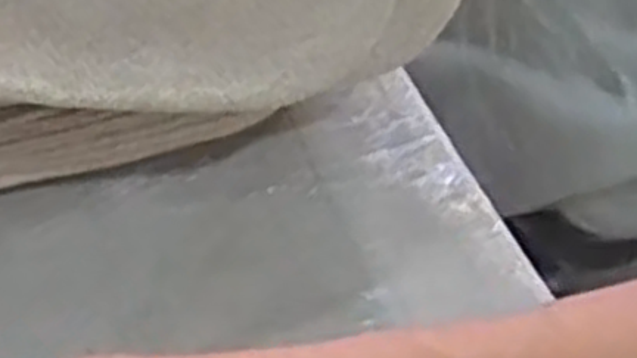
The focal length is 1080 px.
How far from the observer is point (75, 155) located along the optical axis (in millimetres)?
704

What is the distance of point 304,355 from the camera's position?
38.8 cm

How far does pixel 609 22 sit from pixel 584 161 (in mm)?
169

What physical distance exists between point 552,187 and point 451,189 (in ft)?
2.091

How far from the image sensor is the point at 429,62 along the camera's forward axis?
1.384m

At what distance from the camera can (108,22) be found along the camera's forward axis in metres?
0.608

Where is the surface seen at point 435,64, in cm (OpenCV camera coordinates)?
(15.0, -14.7, 138.7)

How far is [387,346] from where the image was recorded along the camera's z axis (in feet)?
1.264

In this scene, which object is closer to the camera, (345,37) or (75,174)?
(345,37)

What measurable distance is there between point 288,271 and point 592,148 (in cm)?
70.3

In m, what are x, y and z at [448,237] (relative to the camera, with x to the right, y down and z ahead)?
(0.086, 0.039, 0.727)

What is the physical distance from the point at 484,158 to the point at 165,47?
833 millimetres

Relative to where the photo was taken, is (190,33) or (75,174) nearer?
(190,33)

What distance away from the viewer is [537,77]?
4.305ft

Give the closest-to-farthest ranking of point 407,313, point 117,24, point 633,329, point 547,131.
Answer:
1. point 633,329
2. point 117,24
3. point 407,313
4. point 547,131

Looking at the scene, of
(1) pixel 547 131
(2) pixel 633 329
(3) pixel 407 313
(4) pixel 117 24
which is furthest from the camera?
(1) pixel 547 131

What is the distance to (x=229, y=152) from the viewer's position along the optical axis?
0.746m

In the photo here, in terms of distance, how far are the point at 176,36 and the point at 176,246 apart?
15.8 centimetres

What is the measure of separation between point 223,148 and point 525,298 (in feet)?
0.733

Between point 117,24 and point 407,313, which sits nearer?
point 117,24

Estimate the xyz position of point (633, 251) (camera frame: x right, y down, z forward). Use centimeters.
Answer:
(41.0, 9.3, 144.8)

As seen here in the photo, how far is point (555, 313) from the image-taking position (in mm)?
386

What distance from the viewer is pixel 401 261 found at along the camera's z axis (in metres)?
0.711
